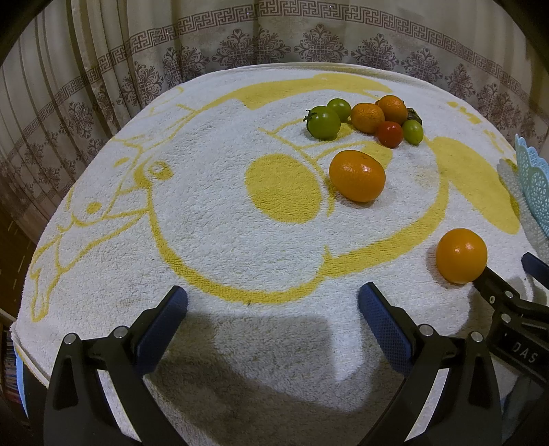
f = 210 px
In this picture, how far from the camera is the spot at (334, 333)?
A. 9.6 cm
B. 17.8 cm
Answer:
A
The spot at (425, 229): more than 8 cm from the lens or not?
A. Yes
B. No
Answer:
A
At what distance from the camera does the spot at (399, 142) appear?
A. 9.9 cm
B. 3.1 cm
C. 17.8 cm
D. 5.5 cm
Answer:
C
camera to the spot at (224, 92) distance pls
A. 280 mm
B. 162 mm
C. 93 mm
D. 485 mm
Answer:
A
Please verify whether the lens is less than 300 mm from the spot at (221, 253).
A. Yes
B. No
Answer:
A
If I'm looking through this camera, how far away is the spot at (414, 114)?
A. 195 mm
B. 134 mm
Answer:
A
